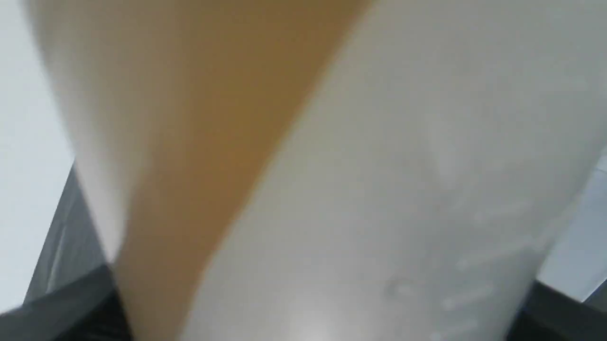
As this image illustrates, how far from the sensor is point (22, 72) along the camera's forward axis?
32.8cm

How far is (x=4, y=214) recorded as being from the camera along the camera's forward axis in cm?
42.1

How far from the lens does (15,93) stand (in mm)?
336

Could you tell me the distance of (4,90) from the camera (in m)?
0.322

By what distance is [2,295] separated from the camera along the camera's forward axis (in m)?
0.518

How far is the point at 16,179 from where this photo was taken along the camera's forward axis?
40.6 cm

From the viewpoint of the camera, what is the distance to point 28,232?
0.487 meters

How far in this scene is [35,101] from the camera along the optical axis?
1.192ft
